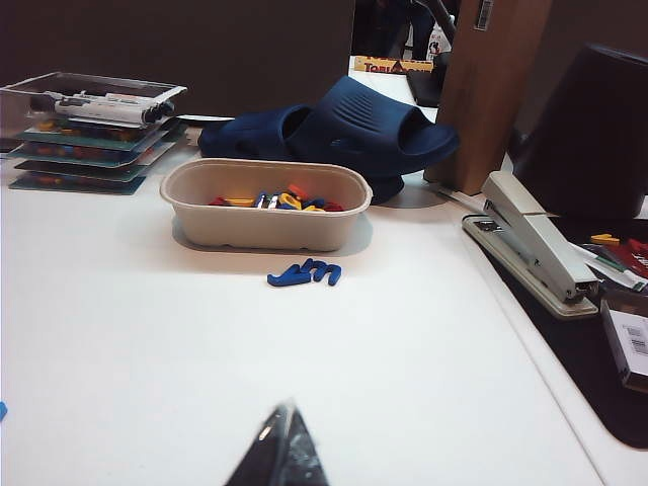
How much distance separates the camera from the loose dark-blue letter at (305, 271)? Roughly is fine.
Answer:
It's about 387 millimetres away.
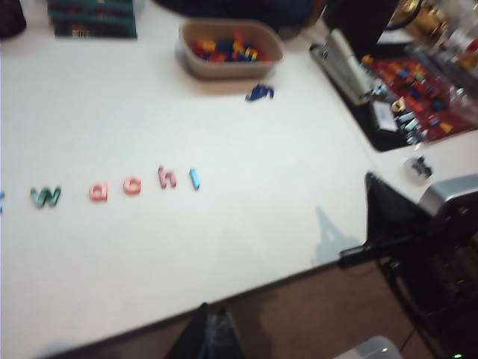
How much distance separates the camera from the green letter at (45, 196)? Roughly is fine.
Answer:
It's about 407 millimetres away.
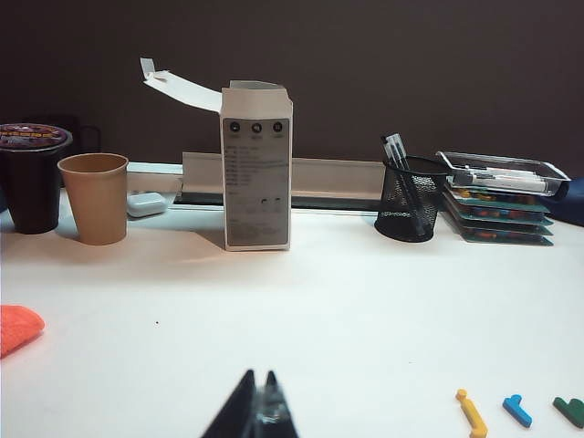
How much distance separates the camera from the yellow letter at (472, 412)? Roughly is fine.
Answer:
It's about 304 millimetres away.
